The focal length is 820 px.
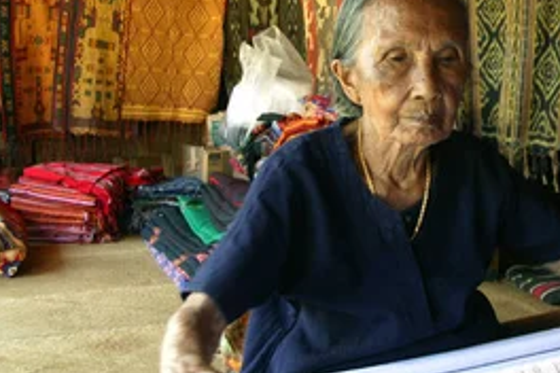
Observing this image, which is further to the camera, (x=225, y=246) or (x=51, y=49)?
(x=51, y=49)

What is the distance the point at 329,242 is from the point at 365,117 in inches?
10.2

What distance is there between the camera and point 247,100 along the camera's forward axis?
4.51 meters

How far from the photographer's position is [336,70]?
159cm

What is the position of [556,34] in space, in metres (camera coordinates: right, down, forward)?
(1.00, -0.55, 2.84)

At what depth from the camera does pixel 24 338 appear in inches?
114

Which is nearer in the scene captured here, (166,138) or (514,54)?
(514,54)

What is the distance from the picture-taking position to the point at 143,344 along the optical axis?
2801 millimetres

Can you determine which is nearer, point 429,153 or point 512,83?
point 429,153

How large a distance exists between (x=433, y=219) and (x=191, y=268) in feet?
6.42

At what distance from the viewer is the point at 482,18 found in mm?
3196

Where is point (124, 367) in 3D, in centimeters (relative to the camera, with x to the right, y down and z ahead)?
(-45, 53, 259)

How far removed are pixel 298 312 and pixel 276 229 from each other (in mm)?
208

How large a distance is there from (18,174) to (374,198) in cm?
427

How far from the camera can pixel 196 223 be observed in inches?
148

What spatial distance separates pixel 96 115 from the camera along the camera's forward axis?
5388 mm

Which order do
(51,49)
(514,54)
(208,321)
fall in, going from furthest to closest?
(51,49), (514,54), (208,321)

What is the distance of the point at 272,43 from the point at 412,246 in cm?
349

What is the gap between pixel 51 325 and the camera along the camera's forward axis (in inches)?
119

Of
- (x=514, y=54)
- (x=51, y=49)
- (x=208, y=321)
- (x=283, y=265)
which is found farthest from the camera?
(x=51, y=49)

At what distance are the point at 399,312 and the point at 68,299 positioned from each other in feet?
7.14

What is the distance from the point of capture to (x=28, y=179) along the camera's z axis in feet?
14.9

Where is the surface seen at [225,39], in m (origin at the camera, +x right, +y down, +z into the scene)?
(-0.36, -0.99, 5.56)
